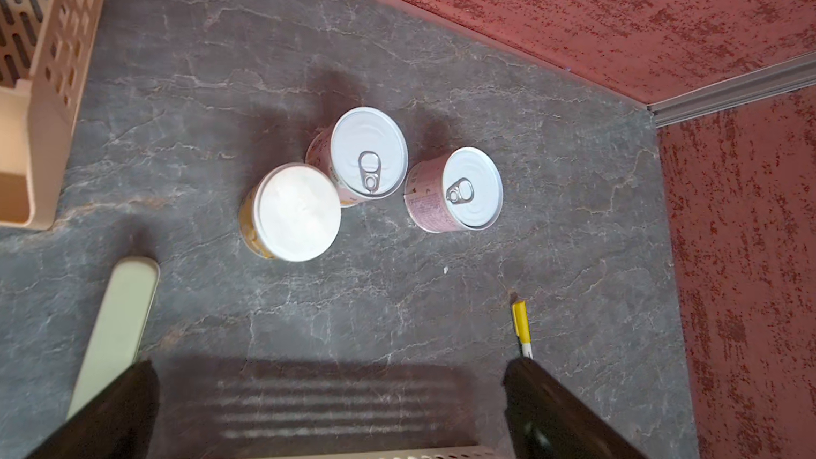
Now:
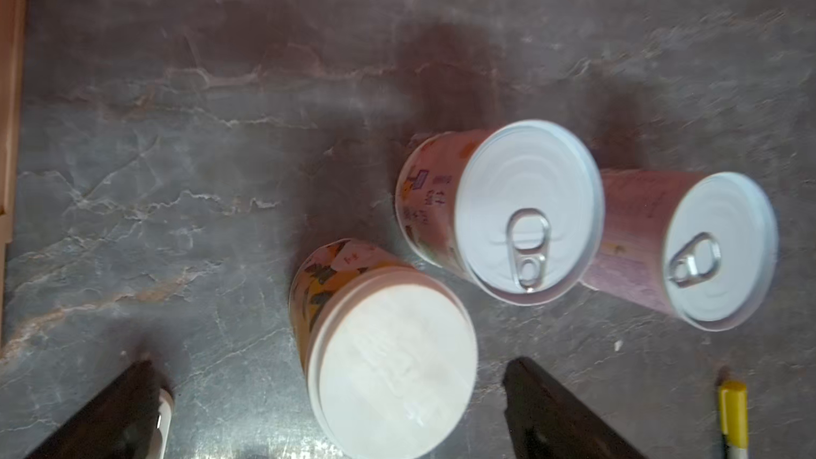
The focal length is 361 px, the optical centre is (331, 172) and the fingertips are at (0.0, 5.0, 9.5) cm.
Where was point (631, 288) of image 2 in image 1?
[435, 212]
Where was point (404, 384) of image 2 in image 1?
[301, 215]
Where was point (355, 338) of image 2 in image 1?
[278, 187]
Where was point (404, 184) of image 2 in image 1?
[310, 151]
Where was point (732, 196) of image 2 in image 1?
[478, 161]
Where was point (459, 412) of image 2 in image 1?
[330, 237]
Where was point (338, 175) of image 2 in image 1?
[271, 145]
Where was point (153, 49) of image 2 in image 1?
[167, 62]
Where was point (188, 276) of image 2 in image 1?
[176, 193]
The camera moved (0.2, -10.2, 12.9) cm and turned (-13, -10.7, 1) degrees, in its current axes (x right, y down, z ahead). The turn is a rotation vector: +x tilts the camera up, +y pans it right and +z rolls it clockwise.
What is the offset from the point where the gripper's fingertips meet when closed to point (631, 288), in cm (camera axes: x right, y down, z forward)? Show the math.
In image 1: (435, 212)
Lens distortion: small
Without the rotation = (435, 212) rotated by (13, 10.7, -1) degrees = (514, 127)
Shift in y = 127 - 288 = -161 px
Pixels from centre = 127 - 172 = -45 px
Depth = (focal length * move down - pixels from centre * move ahead) / shift = (361 * (-10.2) - (-45) * 12.9) / (-161) = (-3682.2 - (-580.5)) / (-161) = -3101.7 / (-161) = 19.3 cm
Right of the camera: about 16.1 cm
Down from the camera: about 5.8 cm
From the fingertips = (right, down, depth) - fingertips = (16.1, 5.8, 19.3) - (0.0, 5.0, 9.5) = (16.1, 0.8, 9.8) cm
Between the fingers? no
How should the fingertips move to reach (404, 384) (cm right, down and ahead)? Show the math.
In image 1: (301, 215)
Lens distortion: small
Without the rotation = (301, 215) rotated by (13, 10.7, -1) degrees = (369, 132)
Shift in y = 132 - 384 = -252 px
Pixels from centre = 132 - 172 = -40 px
Depth = (focal length * move down - pixels from centre * move ahead) / shift = (361 * (-10.2) - (-40) * 12.9) / (-252) = (-3682.2 - (-516)) / (-252) = -3166.2 / (-252) = 12.6 cm
Right of the camera: about 2.5 cm
Down from the camera: about 7.0 cm
From the fingertips = (right, down, depth) - fingertips = (2.5, 7.0, 12.6) - (0.0, 5.0, 9.5) = (2.5, 2.0, 3.1) cm
Between the fingers? no
